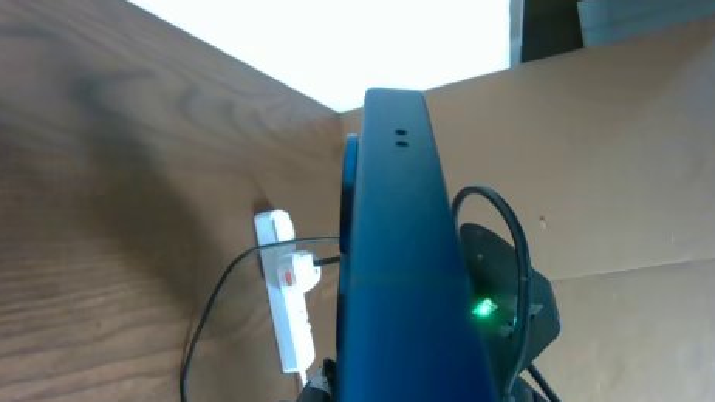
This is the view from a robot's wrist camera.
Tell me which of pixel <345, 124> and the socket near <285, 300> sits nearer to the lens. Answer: socket near <285, 300>
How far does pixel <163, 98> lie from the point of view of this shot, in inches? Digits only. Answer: 20.0
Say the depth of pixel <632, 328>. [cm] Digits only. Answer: 87.7
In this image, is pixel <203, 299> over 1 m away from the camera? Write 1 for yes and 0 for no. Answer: 0
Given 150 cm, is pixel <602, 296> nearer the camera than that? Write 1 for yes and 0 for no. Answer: 1
